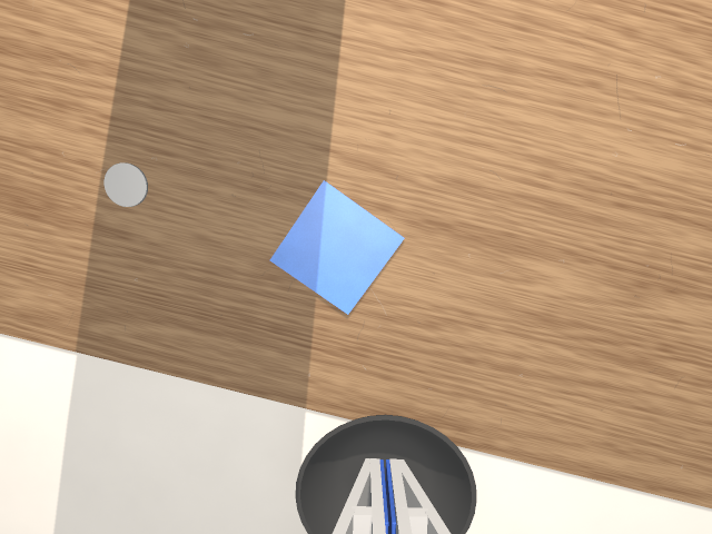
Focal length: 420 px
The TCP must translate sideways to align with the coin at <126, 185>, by 14.7 centimeters left.
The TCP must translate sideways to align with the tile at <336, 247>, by 2.3 centimeters left.
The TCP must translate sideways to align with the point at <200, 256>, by 10.6 centimeters left.
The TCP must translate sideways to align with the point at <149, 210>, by 13.6 centimeters left.
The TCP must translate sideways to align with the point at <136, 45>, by 13.4 centimeters left.
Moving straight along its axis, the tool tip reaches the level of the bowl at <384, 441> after 11.0 centimeters.
